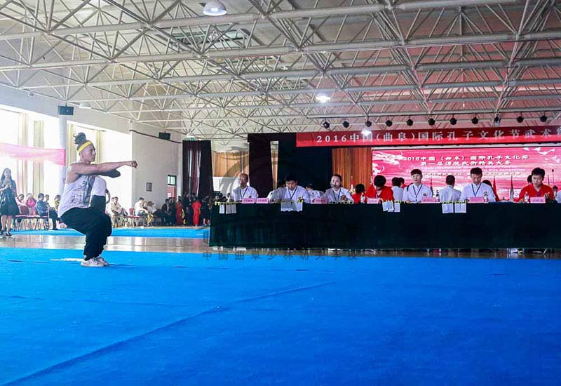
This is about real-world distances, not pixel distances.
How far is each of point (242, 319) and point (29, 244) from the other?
753cm

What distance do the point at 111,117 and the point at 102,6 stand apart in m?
8.55

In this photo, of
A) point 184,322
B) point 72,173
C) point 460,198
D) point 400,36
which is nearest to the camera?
point 184,322

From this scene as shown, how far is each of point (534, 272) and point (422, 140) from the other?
979 centimetres

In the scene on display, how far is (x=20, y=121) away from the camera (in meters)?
17.3

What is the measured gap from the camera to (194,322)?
291cm

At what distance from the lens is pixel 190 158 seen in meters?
23.8

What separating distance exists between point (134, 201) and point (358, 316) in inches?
761

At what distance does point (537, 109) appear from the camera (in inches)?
711

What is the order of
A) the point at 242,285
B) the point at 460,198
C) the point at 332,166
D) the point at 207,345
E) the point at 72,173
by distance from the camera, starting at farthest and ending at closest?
the point at 332,166, the point at 460,198, the point at 72,173, the point at 242,285, the point at 207,345

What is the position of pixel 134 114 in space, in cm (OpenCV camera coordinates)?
(-571, -310, 2172)

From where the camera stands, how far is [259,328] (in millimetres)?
2756

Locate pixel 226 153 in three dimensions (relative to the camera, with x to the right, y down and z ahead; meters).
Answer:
(-2.75, -2.03, 28.39)

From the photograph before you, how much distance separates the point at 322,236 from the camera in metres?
8.39

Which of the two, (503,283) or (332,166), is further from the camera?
(332,166)

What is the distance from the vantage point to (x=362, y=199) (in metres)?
9.51

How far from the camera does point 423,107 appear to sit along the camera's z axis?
20656 mm

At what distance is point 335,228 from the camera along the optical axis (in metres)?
8.32

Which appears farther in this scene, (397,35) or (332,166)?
(332,166)

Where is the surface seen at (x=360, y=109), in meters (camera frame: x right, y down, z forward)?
(2.97, -3.11, 20.69)

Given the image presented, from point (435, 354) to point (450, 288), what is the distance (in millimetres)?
2165

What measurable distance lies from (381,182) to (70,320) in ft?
20.7
